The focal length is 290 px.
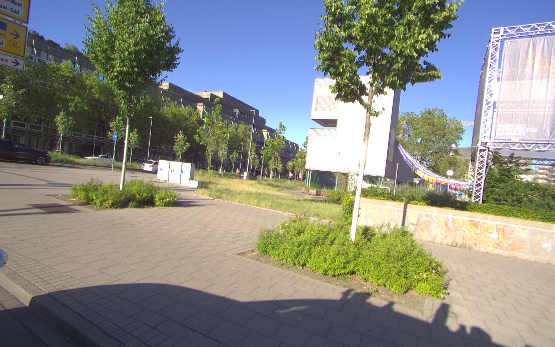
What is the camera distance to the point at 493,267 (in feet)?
19.1

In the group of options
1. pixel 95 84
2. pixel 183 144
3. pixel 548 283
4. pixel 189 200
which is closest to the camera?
pixel 548 283

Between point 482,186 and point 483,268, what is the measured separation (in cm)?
1075

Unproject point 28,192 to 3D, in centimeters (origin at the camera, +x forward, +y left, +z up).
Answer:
(869, 747, -55)

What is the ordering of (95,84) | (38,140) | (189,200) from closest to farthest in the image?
1. (189,200)
2. (95,84)
3. (38,140)

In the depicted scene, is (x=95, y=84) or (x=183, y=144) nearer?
(x=183, y=144)

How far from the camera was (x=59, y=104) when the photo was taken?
48.0m

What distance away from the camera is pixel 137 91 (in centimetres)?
906

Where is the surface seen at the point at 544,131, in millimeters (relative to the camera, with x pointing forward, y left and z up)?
(11909, -11033, 1665)

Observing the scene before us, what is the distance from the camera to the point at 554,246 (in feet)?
21.8

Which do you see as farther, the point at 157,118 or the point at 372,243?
the point at 157,118

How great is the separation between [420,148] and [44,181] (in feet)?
224

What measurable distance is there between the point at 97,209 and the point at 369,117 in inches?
271

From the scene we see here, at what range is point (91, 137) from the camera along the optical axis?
65.7m

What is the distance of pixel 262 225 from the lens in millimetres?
7471

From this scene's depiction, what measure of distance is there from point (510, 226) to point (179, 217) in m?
8.27

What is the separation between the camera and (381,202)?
8.63 metres

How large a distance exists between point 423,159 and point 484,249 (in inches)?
2604

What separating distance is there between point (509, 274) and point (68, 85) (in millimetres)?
64049

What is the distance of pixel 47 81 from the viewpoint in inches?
1942

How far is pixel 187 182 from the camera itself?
18.9m

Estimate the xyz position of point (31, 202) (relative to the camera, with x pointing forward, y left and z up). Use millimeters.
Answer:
(7314, 6224, -705)

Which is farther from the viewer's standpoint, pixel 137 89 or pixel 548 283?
pixel 137 89
